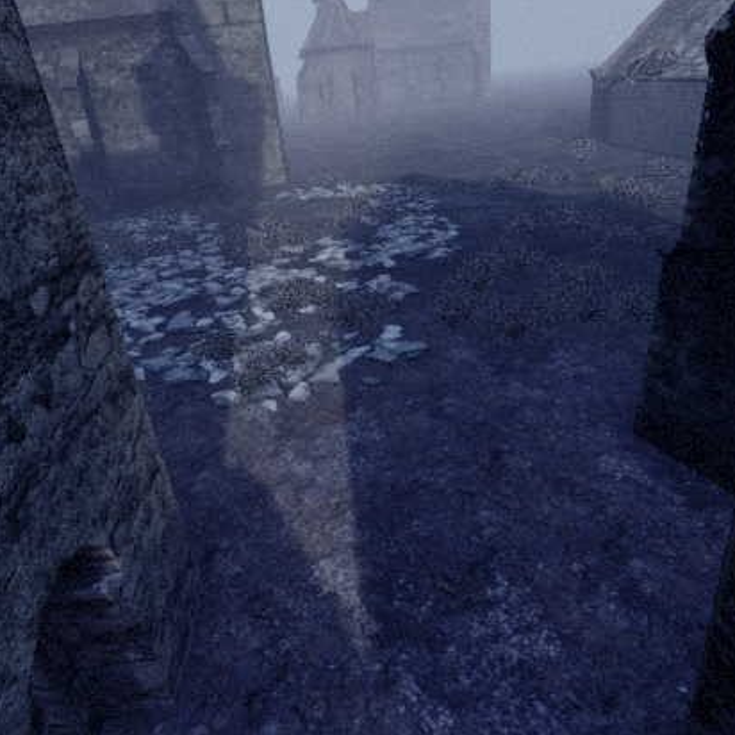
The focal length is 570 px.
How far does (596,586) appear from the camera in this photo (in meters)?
4.89

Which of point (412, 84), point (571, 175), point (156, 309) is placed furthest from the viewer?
point (412, 84)

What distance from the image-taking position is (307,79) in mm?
62140

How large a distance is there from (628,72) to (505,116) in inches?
930

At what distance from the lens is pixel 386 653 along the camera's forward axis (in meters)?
4.50

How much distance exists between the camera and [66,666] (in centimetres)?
380

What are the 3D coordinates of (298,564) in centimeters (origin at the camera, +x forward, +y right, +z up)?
(541, -65, -187)

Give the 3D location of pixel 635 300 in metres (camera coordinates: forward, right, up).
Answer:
(9.59, 4.48, 1.12)

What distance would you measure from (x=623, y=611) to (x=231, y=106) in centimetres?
2551

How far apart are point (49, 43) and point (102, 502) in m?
24.2

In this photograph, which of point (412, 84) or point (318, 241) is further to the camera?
point (412, 84)

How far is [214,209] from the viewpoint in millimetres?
21797

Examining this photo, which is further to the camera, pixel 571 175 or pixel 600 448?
pixel 571 175

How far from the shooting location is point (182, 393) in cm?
875

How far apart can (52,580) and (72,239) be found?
1.96 metres

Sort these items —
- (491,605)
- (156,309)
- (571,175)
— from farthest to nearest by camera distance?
1. (571,175)
2. (156,309)
3. (491,605)

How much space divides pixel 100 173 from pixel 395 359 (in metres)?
18.8

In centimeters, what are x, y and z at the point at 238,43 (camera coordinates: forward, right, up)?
(2379, -543, 1356)

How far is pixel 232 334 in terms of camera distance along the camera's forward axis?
33.5 feet

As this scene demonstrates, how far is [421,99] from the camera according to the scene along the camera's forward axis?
7576cm

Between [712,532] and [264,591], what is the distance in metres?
4.15

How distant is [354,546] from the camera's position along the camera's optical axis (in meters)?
5.56
